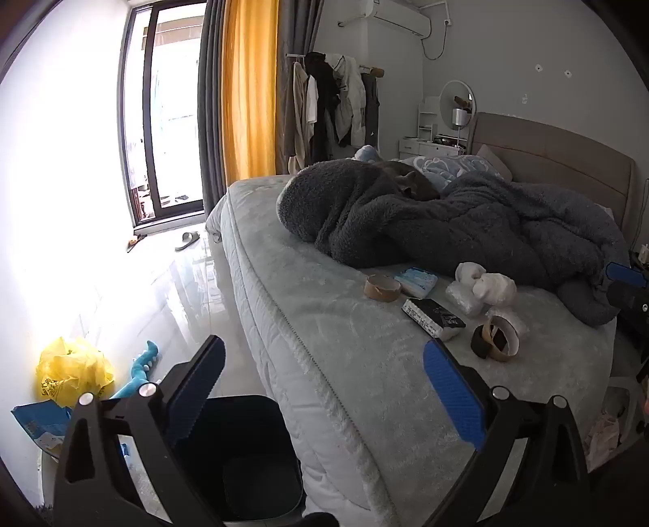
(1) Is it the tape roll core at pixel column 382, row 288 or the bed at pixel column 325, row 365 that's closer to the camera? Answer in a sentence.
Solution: Of the tape roll core at pixel column 382, row 288 and the bed at pixel column 325, row 365, the one in front from the camera's view is the bed.
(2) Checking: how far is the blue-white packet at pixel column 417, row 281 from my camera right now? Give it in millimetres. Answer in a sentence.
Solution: The range from the camera to the blue-white packet at pixel column 417, row 281 is 369 millimetres.
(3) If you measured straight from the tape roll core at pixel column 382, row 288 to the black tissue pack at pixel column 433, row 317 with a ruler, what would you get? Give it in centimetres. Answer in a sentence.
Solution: Taking depth into account, the tape roll core at pixel column 382, row 288 and the black tissue pack at pixel column 433, row 317 are 8.9 centimetres apart.
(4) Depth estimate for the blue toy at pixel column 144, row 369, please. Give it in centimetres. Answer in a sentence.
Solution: The distance from the camera to the blue toy at pixel column 144, row 369 is 65.4 centimetres.
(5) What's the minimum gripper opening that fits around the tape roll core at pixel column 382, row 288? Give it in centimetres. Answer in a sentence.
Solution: The real width of the tape roll core at pixel column 382, row 288 is roughly 5.2 centimetres.
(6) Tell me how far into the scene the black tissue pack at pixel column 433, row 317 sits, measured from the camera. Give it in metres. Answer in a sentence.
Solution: The black tissue pack at pixel column 433, row 317 lies at roughly 0.271 metres from the camera.
